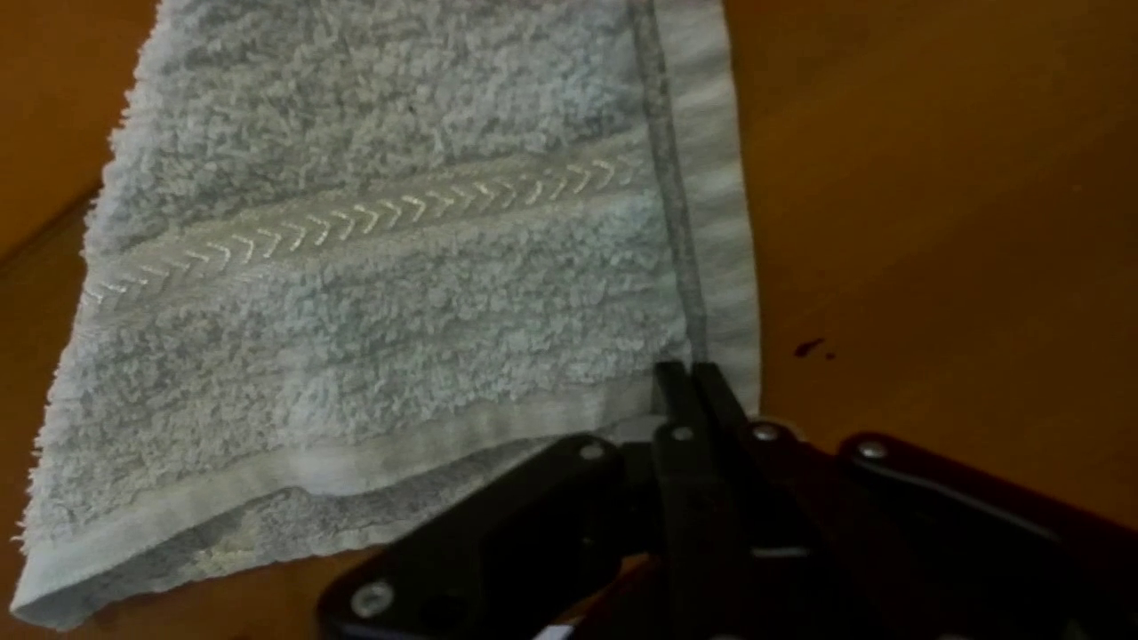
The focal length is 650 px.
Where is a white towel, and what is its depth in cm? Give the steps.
Location: (383, 293)
Edges: (76, 315), (757, 315)
Size in the image = 757 − 76 = 681 px
True size ≈ 17.0 cm
Distance from the camera = focal length × true size ÷ size in the image = 650 × 17.0 ÷ 681 = 16.2 cm
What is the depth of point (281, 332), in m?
0.165
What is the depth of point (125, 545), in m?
0.179
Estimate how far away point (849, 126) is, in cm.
15.4
